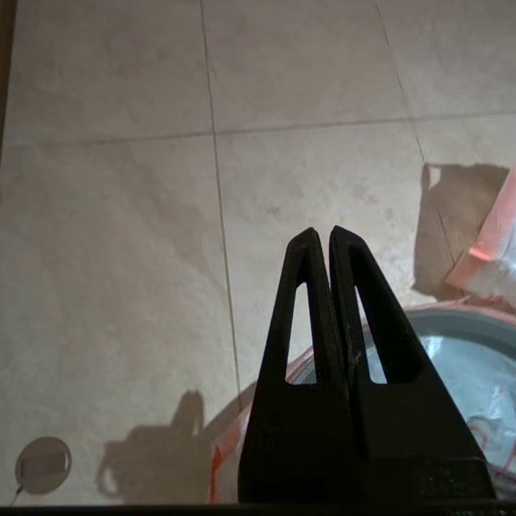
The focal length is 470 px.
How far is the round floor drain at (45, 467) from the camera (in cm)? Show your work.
Physical span ≈ 5.9 cm
Opposite edges: (25, 447), (61, 483)
Span in pixels = √((61 - 25)² + (483 - 447)²) = 51 px
Depth = focal length × physical span / span in pixels = 470 × 5.9 / 51 = 54.4 cm
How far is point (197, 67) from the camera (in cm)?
77.3
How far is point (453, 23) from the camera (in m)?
0.86
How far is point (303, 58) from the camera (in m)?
0.80
